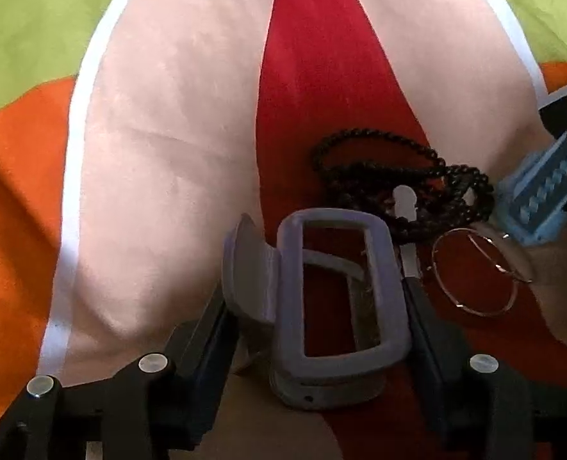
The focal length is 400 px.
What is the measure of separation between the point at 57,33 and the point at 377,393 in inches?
8.02

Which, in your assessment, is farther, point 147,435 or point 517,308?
point 517,308

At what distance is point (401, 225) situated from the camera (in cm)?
16.3

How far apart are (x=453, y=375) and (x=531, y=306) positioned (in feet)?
0.35

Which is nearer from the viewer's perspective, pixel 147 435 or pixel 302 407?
pixel 147 435

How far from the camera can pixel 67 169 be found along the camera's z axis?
0.14m

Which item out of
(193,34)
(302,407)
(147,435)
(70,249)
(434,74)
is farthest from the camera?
(434,74)

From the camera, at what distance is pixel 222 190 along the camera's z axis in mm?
156

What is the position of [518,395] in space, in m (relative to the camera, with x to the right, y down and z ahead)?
(0.045, 0.034, 0.063)

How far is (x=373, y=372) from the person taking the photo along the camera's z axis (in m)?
0.09

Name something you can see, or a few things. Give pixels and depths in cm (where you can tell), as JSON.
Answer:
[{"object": "black perforated strap", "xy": [550, 185], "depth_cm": 15.1}, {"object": "thin metal hoop ring", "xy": [480, 277]}, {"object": "coiled dark beaded necklace", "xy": [396, 172]}]

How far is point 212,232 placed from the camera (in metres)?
0.15

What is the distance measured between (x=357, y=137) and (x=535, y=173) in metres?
0.09

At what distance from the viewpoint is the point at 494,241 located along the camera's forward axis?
0.564 feet

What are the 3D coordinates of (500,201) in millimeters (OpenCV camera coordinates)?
(112, -13, 183)

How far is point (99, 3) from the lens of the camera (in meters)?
0.15

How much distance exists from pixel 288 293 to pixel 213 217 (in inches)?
2.18

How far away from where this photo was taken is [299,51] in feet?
0.58
